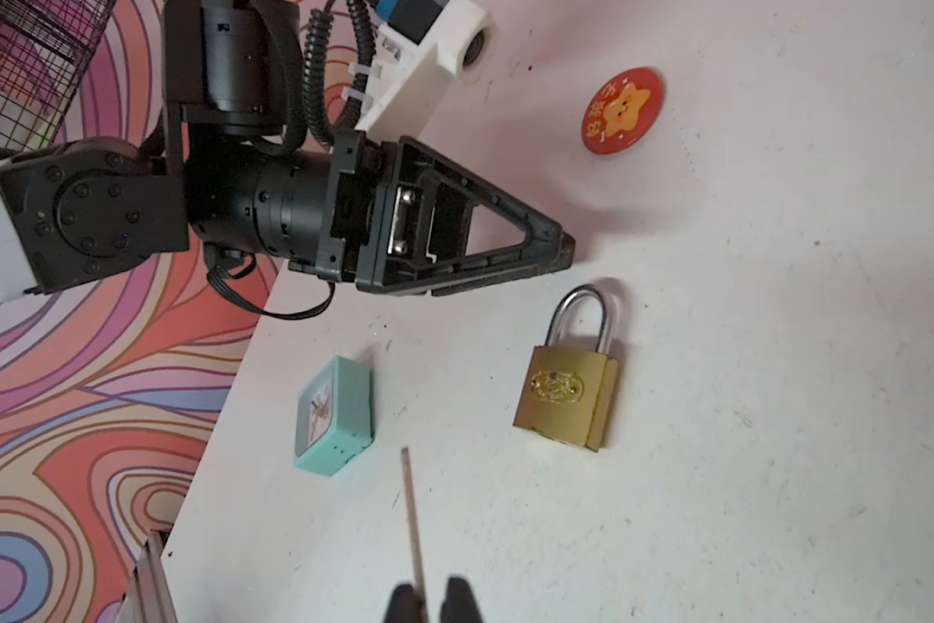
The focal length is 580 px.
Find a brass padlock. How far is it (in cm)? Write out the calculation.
Pixel: (569, 377)
Opposite edges: (533, 352), (617, 374)
Apparent size = sqrt((617 - 533)^2 + (374 - 352)^2) = 87 px
True size: about 4.2 cm
Depth = focal length * true size / apparent size = 580 * 4.2 / 87 = 28.0 cm
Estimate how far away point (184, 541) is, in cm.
60.5
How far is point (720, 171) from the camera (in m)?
0.264
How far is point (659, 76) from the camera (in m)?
0.317
